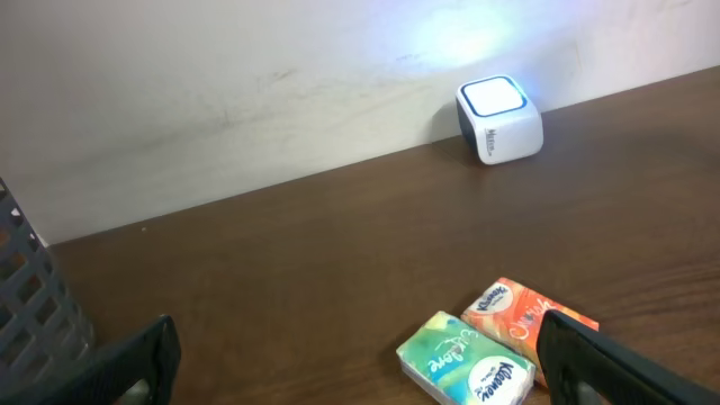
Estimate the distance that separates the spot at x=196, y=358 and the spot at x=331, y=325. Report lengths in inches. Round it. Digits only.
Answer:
5
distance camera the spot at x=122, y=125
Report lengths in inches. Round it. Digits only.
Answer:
23
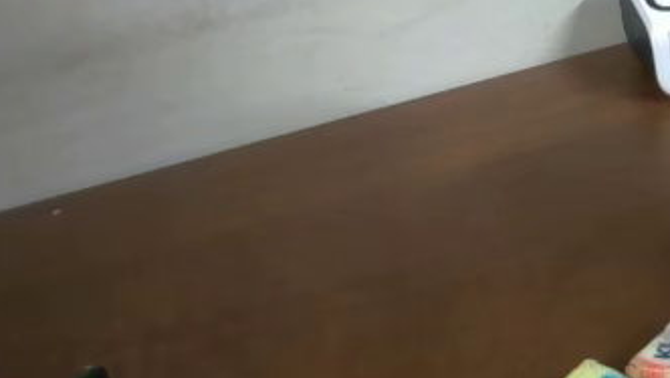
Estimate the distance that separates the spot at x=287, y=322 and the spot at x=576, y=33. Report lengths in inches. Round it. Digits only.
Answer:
15
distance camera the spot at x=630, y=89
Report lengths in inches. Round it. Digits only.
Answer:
20
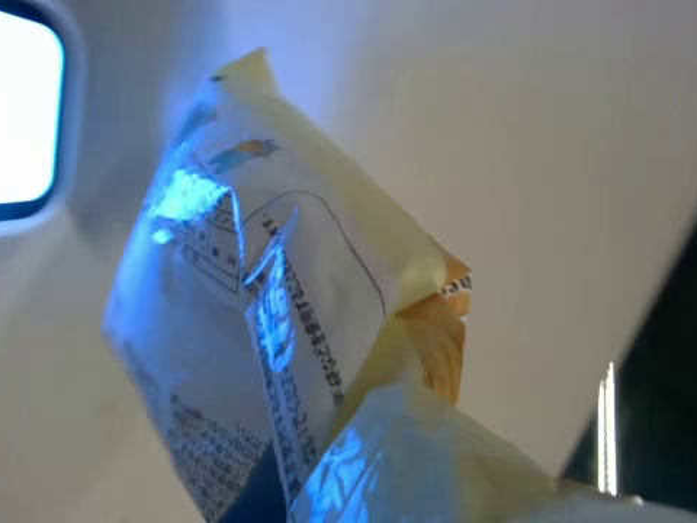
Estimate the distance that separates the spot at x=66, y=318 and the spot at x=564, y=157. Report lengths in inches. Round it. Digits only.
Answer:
11
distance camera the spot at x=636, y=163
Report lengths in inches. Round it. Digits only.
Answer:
9
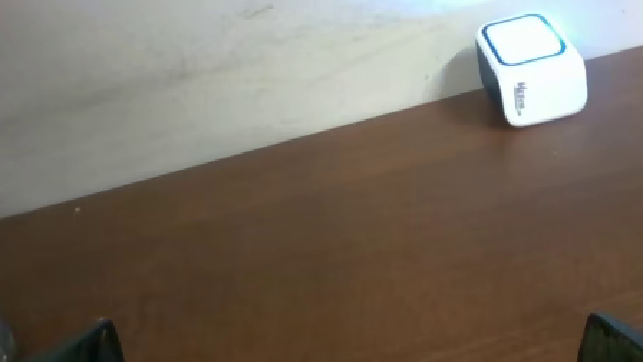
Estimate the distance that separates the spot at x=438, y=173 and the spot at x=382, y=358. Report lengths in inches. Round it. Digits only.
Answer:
9
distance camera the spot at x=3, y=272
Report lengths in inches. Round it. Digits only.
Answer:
22
